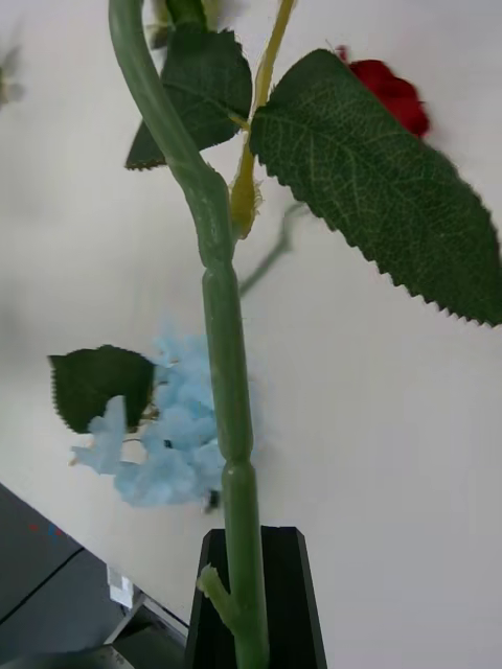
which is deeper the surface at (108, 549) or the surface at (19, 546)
the surface at (19, 546)
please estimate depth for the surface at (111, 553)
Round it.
51 cm
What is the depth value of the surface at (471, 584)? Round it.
29 cm
